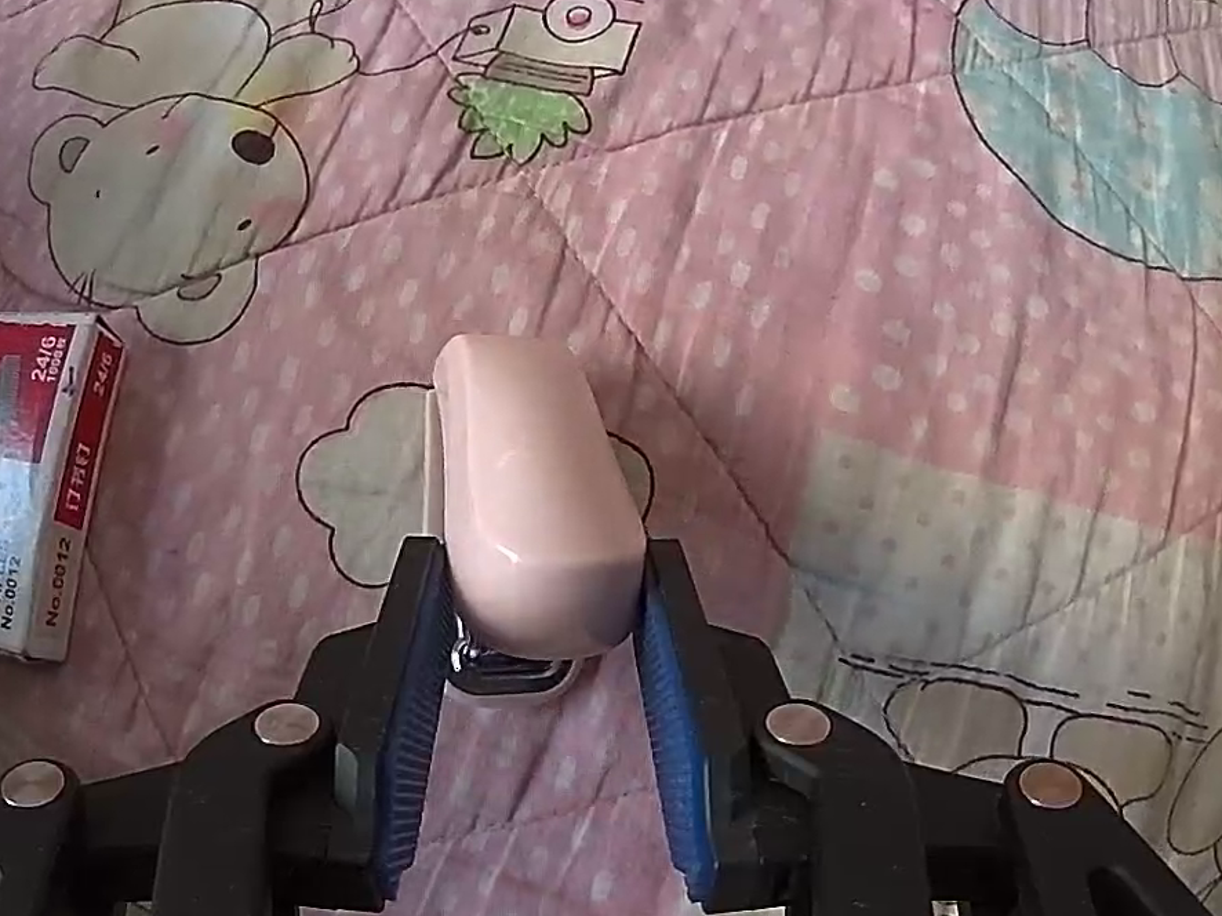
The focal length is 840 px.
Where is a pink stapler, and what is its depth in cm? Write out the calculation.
Pixel: (531, 471)
Endpoints: (442, 502), (631, 491)
Size in pixels = sqrt((631 - 442)^2 + (502 - 491)^2) = 189 px
Real size: about 2.7 cm
Distance = focal length * real size / size in pixels = 840 * 2.7 / 189 = 12.0 cm
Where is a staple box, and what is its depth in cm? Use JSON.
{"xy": [15, 486], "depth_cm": 13.5}
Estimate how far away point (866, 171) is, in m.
0.154
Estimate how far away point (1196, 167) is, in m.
0.145
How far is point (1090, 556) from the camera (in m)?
0.122
